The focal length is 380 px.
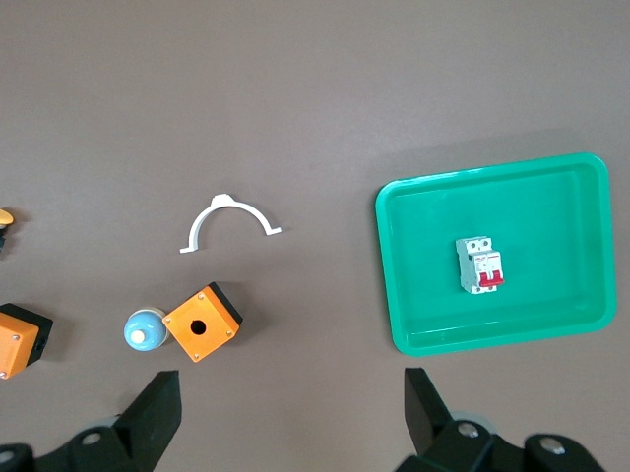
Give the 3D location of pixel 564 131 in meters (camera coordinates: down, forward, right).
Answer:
(-0.155, 0.550, 0.361)

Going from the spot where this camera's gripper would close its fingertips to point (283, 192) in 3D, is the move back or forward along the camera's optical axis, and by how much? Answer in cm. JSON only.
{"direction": "forward", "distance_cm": 40.2}

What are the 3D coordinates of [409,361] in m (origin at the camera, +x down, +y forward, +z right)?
(0.195, 0.597, 0.144)

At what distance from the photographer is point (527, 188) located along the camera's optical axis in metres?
0.560

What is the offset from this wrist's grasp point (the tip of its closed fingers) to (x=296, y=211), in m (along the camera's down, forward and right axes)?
(-0.098, 0.405, -0.020)

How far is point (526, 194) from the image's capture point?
561 mm

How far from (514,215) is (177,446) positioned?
0.646 meters

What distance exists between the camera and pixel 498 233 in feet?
1.866

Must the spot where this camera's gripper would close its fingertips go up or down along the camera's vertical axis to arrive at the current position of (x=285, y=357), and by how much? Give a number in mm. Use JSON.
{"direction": "down", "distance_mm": 129}

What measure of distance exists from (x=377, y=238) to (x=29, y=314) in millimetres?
550

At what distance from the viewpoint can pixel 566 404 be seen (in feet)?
1.978

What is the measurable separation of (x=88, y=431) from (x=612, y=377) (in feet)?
2.436

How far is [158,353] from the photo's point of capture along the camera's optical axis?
59.9cm

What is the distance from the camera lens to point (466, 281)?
0.555m

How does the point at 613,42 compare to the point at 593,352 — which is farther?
the point at 593,352

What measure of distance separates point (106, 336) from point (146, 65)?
41.7 cm

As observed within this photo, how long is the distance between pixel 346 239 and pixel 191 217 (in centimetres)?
23.4

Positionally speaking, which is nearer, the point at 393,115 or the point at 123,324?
the point at 393,115

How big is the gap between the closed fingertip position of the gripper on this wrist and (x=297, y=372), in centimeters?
46.3

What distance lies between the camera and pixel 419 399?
12.5 cm

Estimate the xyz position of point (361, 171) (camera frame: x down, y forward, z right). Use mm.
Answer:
(-97, 561, 65)

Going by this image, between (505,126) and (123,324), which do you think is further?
(123,324)

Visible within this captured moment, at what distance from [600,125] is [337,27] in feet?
1.338

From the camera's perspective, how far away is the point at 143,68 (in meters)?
0.544

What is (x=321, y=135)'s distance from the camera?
1.820 ft
